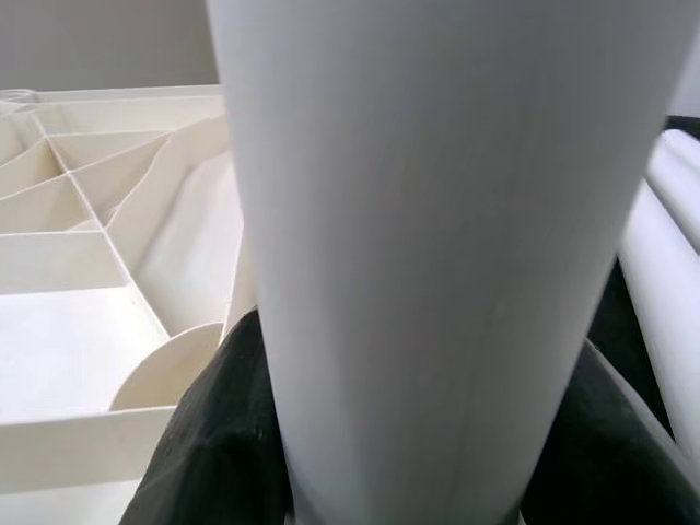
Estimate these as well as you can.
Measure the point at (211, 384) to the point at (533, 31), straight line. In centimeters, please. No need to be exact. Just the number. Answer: 6
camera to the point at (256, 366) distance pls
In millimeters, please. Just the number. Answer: 64
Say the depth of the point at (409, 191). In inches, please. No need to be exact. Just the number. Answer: 2
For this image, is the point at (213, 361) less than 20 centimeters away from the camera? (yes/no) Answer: Yes.
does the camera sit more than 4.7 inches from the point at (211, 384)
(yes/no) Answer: No.
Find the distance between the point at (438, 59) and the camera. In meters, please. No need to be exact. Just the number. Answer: 0.04
